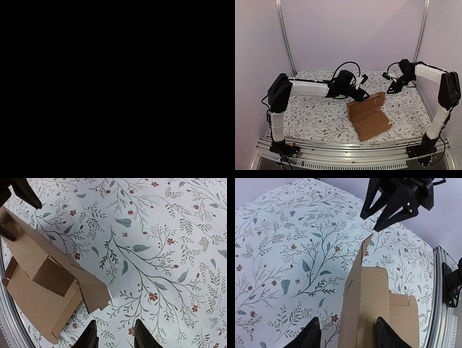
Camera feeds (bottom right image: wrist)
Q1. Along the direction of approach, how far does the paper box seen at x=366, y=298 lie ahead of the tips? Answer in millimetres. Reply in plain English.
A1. Along where the gripper points, the separation between its tips and the paper box seen at x=366, y=298 is 20 mm.

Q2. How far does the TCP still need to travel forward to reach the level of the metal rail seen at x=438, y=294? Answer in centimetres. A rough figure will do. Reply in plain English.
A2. The fingertips would come level with the metal rail seen at x=438, y=294 after a forward move of 19 cm.

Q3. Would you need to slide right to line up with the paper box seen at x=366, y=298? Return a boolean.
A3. true

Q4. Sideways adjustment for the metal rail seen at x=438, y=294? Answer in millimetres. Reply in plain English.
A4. Compared with the fingertips, the metal rail seen at x=438, y=294 sits off to the side by 313 mm right.

